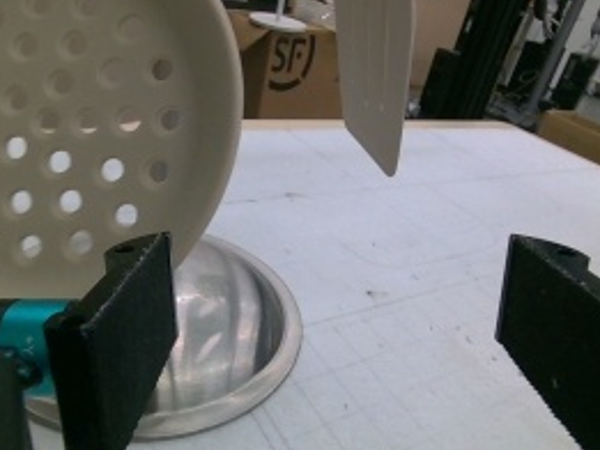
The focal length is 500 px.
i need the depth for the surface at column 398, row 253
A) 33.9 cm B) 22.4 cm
A) 33.9 cm
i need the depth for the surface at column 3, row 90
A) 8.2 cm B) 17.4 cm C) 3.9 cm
B) 17.4 cm
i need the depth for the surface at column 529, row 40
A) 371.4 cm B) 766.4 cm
A) 371.4 cm
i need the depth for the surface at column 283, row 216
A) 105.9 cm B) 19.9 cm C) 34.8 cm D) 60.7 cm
C) 34.8 cm
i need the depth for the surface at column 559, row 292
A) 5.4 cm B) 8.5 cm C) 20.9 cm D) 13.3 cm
B) 8.5 cm
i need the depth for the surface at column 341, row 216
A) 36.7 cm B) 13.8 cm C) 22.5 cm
A) 36.7 cm
